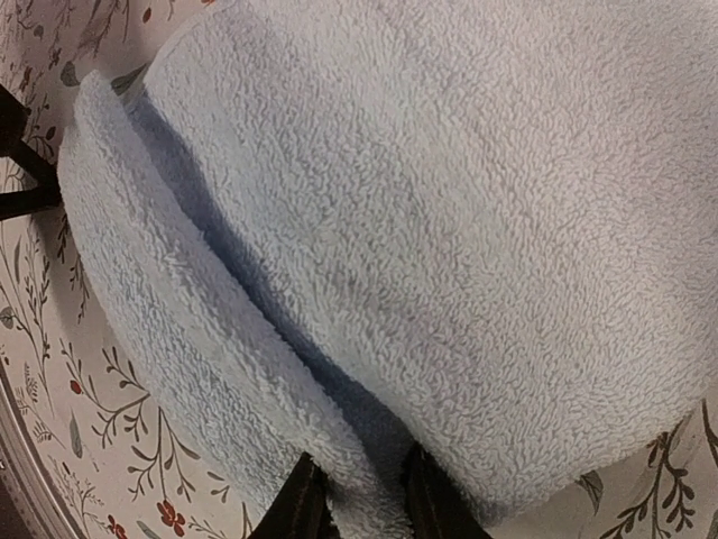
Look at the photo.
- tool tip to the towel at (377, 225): 6.2 cm
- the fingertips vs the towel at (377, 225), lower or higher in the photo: lower
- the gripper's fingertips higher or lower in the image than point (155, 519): higher
